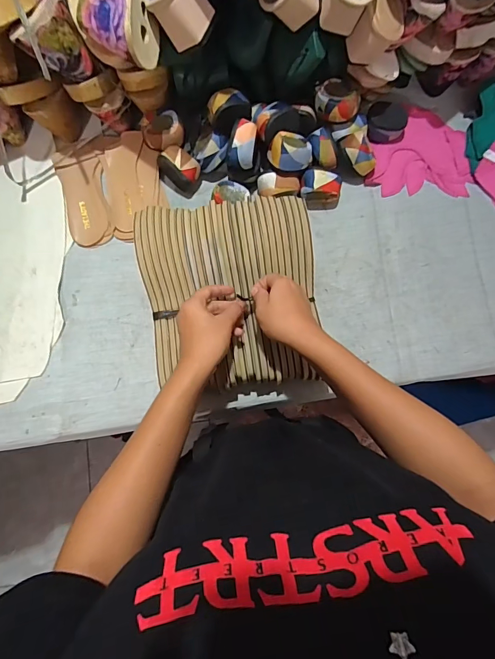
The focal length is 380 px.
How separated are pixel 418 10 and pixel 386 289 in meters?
0.348

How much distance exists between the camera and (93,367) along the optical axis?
1.785 ft

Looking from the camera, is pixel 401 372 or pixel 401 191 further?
pixel 401 191

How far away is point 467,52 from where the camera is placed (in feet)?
1.747

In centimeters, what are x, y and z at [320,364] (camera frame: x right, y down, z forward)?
(7.5, 3.6, 38.9)

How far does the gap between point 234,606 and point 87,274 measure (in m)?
0.511

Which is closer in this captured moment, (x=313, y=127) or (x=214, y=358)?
(x=214, y=358)

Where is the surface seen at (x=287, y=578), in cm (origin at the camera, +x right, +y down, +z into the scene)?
(1.8, 11.5, 17.5)

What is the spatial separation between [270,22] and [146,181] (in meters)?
0.267

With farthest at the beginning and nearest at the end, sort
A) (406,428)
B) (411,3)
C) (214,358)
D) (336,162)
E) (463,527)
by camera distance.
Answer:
1. (336,162)
2. (411,3)
3. (214,358)
4. (406,428)
5. (463,527)

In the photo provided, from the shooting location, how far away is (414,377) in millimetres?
542

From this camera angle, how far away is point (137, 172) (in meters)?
0.591

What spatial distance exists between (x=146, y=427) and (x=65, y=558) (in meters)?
0.118

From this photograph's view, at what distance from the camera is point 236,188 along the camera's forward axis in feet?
1.869

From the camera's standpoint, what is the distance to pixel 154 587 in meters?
0.174

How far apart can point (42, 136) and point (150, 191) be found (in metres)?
0.199

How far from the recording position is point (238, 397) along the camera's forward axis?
0.537 meters

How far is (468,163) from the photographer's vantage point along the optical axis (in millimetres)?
600

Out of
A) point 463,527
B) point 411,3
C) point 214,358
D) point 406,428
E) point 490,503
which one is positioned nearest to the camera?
point 463,527

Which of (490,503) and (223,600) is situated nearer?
(223,600)

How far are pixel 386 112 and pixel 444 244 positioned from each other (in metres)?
0.221

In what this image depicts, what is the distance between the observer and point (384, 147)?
60.5 centimetres

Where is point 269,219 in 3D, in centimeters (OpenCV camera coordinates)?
(2.8, -14.3, 49.8)
